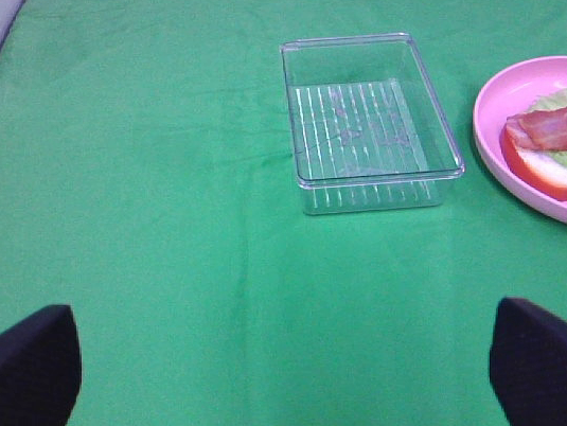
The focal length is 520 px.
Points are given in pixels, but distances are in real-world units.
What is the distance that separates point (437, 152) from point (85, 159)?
1.055 ft

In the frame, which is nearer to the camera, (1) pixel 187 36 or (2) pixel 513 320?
(2) pixel 513 320

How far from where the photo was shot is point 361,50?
53.0cm

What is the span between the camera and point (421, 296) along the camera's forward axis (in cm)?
39.8

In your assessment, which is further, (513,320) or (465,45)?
(465,45)

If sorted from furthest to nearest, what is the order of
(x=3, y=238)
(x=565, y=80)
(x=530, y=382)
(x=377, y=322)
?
(x=565, y=80)
(x=3, y=238)
(x=377, y=322)
(x=530, y=382)

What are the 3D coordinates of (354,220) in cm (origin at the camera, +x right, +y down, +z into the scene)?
(6.0, 0.7, 44.0)

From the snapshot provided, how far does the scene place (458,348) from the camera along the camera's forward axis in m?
0.37

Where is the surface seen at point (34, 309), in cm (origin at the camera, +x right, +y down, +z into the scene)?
(-18.7, 7.3, 39.8)

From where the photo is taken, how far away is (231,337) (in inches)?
15.00

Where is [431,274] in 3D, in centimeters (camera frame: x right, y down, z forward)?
(11.5, 4.8, 40.9)

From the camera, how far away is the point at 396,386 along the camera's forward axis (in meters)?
0.36

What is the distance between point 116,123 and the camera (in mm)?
521

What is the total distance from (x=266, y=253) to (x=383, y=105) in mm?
212

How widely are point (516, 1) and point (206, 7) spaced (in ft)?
1.25

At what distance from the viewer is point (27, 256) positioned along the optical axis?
427 millimetres

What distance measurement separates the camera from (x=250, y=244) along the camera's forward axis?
0.43 metres

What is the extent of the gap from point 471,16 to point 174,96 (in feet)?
1.20

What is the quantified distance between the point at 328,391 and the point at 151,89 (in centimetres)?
36.0

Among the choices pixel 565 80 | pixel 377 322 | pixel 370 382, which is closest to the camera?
pixel 370 382

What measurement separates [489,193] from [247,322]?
238mm

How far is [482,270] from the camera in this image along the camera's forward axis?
410 millimetres

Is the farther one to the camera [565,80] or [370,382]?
[565,80]
